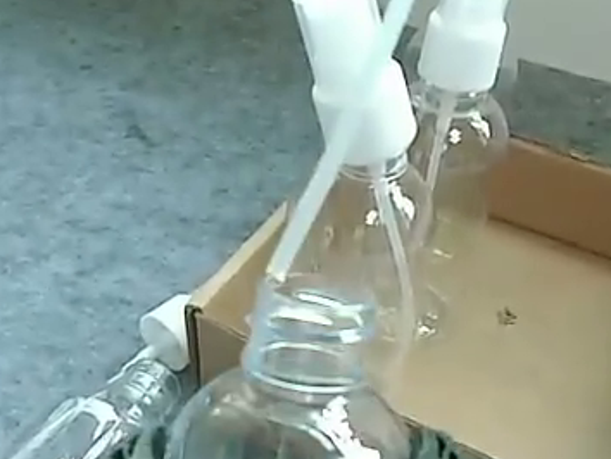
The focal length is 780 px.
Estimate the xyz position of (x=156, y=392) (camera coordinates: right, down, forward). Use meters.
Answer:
(-0.047, 0.051, 0.240)

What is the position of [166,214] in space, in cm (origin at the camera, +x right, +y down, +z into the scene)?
(-6.1, -0.6, 34.3)

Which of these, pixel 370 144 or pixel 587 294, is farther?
pixel 587 294

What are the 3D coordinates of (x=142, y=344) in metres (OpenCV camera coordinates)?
(-0.060, 0.042, 0.283)

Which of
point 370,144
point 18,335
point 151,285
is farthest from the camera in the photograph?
point 151,285

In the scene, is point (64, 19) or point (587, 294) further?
point (64, 19)

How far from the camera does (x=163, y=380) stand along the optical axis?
0.796 ft

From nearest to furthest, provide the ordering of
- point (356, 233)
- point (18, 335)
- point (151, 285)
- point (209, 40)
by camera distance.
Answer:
1. point (356, 233)
2. point (18, 335)
3. point (151, 285)
4. point (209, 40)

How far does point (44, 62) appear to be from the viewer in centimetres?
44.2

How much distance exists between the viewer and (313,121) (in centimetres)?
40.8

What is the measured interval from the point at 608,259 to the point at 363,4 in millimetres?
202

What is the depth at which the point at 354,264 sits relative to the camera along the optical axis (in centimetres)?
21.5

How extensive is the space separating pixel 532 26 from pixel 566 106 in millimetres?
59

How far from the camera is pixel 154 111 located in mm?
409

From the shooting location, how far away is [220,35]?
47.7 cm

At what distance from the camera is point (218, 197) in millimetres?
354

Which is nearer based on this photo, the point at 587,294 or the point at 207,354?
the point at 207,354

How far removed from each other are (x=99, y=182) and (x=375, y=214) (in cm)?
19.2

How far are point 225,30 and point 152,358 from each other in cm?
27.2

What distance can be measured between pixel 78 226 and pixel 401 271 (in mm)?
169

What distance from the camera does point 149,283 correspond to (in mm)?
308

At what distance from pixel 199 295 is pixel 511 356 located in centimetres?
12.0

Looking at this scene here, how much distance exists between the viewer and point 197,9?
1.650 ft
